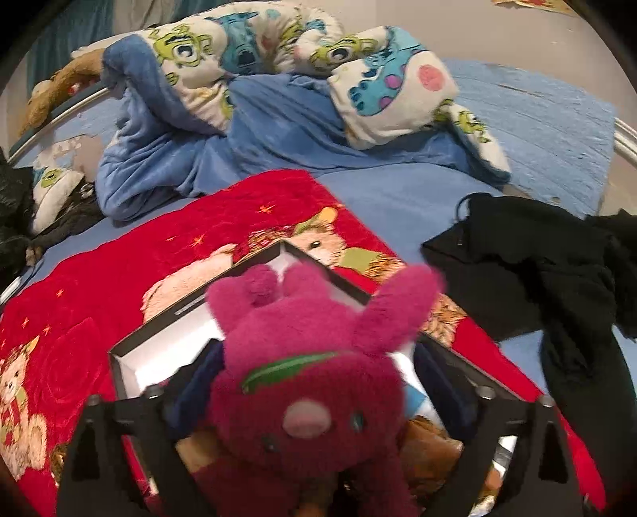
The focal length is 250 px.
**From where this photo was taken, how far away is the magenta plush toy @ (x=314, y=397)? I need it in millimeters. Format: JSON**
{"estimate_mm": 84}

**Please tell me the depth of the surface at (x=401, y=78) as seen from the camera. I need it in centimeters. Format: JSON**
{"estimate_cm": 42.9}

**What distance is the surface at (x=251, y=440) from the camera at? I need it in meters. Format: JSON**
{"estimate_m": 0.081}

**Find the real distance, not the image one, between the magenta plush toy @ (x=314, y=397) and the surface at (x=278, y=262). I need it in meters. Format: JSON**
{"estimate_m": 0.177}

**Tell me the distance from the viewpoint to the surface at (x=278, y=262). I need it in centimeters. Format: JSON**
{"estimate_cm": 24.7}

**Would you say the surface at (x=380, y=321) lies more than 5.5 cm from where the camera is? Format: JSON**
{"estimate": true}

